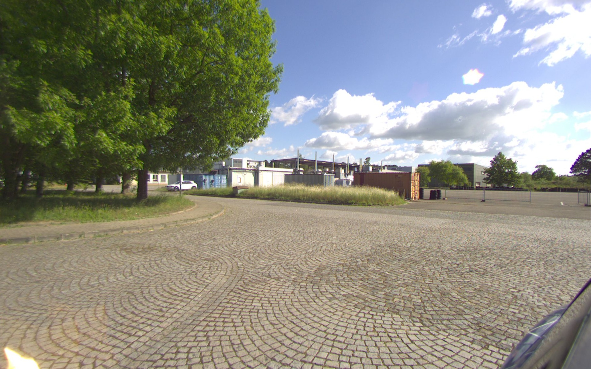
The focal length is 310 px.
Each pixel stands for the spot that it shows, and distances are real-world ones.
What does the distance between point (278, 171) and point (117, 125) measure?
52754mm

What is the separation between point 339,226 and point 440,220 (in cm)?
472

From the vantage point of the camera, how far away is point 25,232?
24.8 feet

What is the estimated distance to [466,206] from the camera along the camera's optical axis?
20.5 m

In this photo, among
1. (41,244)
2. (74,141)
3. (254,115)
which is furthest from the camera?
(254,115)

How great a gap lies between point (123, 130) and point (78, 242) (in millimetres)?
3592

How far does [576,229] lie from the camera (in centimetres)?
1032

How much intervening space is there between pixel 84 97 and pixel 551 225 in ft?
54.2

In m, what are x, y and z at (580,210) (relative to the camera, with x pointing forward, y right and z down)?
(18.60, 17.58, 1.74)

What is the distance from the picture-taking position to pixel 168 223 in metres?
10.4

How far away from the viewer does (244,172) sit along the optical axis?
183 feet

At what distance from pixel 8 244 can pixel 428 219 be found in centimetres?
1352

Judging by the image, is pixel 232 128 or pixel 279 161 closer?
pixel 232 128

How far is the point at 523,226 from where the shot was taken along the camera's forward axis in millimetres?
10976

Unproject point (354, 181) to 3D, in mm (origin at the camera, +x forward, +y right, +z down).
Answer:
(32072, 6578, 90)

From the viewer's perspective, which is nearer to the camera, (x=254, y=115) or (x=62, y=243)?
(x=62, y=243)

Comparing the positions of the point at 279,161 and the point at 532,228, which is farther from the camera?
the point at 279,161

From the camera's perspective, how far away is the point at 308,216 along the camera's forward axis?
1350cm

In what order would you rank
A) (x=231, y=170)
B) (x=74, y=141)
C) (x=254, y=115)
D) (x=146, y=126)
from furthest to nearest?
(x=231, y=170), (x=254, y=115), (x=146, y=126), (x=74, y=141)

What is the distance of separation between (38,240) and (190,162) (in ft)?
26.1

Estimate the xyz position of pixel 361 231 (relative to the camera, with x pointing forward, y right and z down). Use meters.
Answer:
(9.36, 2.14, 1.48)

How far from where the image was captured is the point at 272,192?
3007cm

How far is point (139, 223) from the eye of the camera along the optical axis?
32.8 ft
